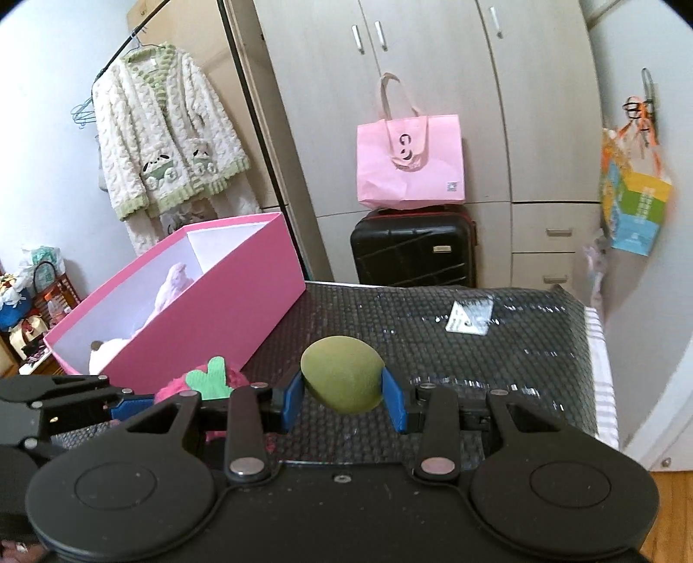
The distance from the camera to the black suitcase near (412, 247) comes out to 87.3cm.
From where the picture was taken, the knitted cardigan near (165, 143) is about 89.6cm away.
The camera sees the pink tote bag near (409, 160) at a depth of 83.6cm.
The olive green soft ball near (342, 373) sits 13.6cm from the camera.
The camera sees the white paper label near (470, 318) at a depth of 29.1cm.
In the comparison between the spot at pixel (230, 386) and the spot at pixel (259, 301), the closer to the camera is the spot at pixel (230, 386).
